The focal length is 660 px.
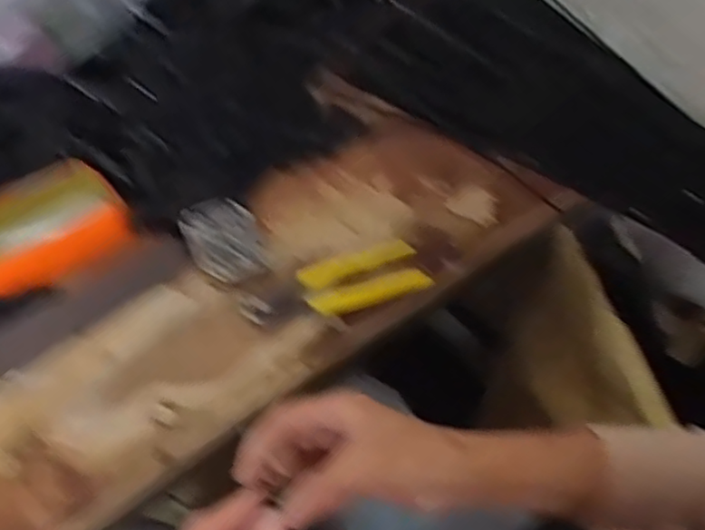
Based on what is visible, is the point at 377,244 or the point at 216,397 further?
the point at 377,244

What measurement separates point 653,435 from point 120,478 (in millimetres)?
396

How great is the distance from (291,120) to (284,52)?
0.330 feet

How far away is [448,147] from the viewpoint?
0.708 meters

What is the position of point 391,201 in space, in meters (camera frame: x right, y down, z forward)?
(0.039, -0.065, 0.669)

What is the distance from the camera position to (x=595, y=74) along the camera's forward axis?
713 millimetres

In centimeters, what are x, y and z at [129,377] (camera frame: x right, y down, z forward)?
(-18.7, 9.4, 54.9)

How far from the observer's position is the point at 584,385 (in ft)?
2.294

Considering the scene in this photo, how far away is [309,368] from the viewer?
1.831 ft

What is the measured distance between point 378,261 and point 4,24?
1.417ft

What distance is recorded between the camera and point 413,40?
74.3 centimetres

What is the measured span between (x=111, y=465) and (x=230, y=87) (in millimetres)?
410

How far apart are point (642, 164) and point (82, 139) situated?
58.9 centimetres

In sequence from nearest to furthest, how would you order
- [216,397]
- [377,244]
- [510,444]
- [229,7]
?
[510,444]
[216,397]
[377,244]
[229,7]

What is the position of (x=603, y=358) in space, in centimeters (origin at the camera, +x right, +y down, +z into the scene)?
(25.4, 9.4, 66.5)

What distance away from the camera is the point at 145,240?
2.021 ft

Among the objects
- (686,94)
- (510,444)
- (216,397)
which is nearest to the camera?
(510,444)

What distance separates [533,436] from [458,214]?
295mm

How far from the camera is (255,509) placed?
0.363m

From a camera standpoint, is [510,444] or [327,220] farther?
[327,220]

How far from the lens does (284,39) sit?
0.789 m

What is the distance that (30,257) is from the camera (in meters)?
0.587

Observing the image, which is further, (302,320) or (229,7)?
(229,7)
